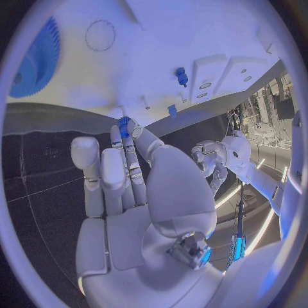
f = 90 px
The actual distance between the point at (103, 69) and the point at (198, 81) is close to 13.5 cm.
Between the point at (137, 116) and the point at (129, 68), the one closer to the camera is the point at (129, 68).
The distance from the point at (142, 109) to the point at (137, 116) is 3.1 cm.
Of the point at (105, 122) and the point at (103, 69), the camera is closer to the point at (103, 69).
